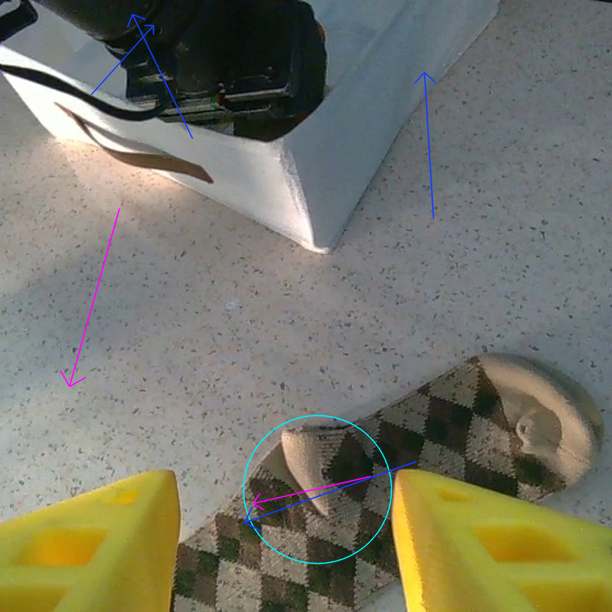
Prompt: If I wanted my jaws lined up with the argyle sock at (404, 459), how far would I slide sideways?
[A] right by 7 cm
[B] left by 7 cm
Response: A

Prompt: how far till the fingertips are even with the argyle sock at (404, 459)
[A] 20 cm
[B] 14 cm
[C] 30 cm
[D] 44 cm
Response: B

